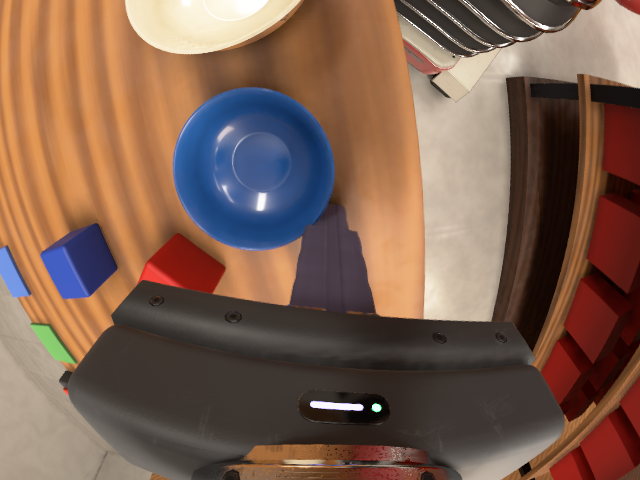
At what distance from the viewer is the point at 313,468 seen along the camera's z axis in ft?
0.106

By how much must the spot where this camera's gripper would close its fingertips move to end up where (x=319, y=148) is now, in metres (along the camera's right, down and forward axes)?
(-0.007, -0.040, -0.044)

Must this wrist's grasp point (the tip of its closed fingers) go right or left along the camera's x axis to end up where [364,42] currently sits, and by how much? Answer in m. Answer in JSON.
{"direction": "right", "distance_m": 0.024}

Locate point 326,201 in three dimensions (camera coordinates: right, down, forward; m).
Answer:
(0.004, -0.022, 0.161)

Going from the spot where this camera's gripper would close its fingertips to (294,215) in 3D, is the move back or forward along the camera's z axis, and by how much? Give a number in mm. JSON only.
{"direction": "back", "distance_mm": 19}

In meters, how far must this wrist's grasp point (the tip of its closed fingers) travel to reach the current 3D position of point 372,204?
0.035

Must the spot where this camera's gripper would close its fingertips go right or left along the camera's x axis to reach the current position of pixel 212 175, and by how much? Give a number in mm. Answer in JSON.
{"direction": "left", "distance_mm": 83}

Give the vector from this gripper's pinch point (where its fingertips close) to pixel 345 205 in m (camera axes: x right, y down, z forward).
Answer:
(0.013, -0.010, 0.001)

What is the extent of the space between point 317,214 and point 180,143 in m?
0.094

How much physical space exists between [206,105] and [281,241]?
94mm

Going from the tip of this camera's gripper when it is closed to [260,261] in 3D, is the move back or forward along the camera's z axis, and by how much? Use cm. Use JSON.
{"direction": "forward", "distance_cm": 2.4}

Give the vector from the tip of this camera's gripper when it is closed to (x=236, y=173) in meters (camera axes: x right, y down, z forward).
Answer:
(-0.067, -0.032, -0.015)

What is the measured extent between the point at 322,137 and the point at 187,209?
95 millimetres

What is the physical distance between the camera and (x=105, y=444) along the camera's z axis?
286.2 cm

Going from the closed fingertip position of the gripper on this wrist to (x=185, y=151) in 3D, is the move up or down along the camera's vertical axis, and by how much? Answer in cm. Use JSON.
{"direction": "up", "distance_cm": 4.0}

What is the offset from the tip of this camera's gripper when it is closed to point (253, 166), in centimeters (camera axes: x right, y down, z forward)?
(-5.4, -3.6, -1.7)

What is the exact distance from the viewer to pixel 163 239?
0.225 metres

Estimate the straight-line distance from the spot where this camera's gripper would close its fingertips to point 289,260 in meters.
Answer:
0.051

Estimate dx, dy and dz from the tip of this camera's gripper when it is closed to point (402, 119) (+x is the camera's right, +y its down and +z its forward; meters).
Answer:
(0.052, -0.069, -0.028)

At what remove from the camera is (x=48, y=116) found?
16.8cm
